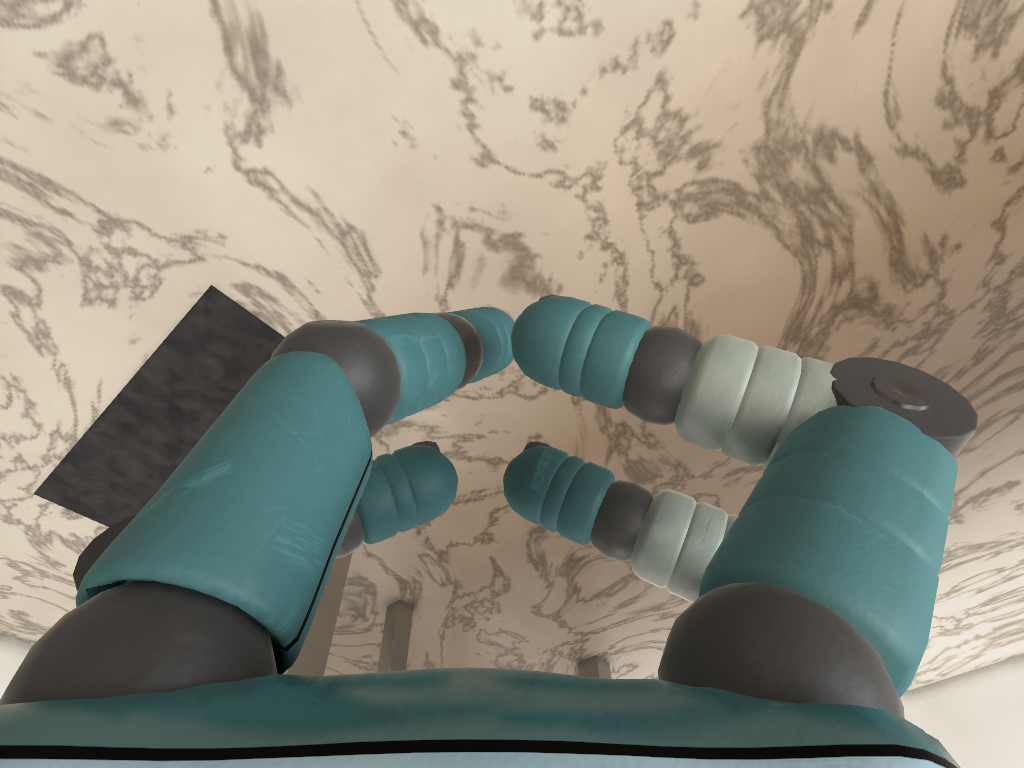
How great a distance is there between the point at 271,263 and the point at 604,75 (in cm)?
54.9

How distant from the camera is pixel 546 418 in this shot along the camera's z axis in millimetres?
1035

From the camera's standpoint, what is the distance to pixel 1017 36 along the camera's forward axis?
26.56 inches

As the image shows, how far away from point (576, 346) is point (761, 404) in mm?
28

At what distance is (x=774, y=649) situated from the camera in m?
0.04

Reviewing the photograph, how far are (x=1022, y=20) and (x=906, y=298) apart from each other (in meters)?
0.39

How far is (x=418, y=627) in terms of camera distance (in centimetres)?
148.8

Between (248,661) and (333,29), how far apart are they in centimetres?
77.5

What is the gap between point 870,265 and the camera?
2.826 ft

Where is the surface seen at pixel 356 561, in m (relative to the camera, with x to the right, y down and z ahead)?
(-0.376, 0.429, 1.293)

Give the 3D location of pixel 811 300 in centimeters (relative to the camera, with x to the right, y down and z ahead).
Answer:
(50.2, -14.0, 89.7)

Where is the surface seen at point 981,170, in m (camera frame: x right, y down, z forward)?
(0.681, -0.310, 0.775)

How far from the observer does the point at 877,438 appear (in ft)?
0.20

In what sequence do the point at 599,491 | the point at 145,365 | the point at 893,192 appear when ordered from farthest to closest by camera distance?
the point at 145,365 > the point at 893,192 > the point at 599,491

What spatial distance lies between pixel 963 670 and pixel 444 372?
2.46m

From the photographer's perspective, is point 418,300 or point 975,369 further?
point 975,369

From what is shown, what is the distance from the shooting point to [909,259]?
0.86 meters

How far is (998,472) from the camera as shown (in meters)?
1.18

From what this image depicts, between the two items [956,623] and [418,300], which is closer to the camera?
[418,300]

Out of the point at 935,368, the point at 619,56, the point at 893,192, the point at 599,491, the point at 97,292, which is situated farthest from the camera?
the point at 935,368

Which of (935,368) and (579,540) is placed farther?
(935,368)

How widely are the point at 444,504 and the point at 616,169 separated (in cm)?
74.2

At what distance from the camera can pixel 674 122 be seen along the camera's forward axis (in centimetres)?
72.1
